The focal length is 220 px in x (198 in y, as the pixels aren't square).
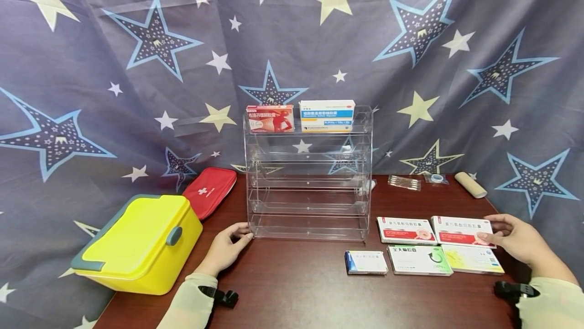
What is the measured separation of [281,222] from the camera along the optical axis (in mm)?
649

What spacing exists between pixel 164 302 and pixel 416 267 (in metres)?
0.60

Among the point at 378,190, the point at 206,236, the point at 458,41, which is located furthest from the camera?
the point at 378,190

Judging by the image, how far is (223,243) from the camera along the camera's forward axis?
0.53 metres

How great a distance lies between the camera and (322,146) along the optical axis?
717 mm

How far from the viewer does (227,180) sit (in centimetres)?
77.2

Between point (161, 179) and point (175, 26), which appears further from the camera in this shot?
point (161, 179)

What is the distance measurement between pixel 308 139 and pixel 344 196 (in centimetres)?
24.6

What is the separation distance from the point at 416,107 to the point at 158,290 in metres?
0.83

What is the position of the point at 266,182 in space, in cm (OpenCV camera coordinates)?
(-11.5, 7.2, 80.9)

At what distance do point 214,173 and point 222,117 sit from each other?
236 mm

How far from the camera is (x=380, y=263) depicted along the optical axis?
0.52 metres

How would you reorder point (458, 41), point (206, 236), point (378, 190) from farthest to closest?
point (378, 190)
point (206, 236)
point (458, 41)

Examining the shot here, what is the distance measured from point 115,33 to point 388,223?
85.0 centimetres

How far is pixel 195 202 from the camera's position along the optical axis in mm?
715

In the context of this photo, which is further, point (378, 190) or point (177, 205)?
point (378, 190)

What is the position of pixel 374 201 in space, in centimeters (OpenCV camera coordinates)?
(24.9, 13.2, 71.7)

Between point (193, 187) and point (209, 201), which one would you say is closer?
point (209, 201)

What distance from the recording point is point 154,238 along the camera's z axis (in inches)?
18.59

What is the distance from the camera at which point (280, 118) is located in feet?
1.77

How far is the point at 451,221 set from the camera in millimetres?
575

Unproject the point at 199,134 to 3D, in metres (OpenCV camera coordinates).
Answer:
(-0.327, -0.112, 0.733)

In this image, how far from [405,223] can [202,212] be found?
0.59 m
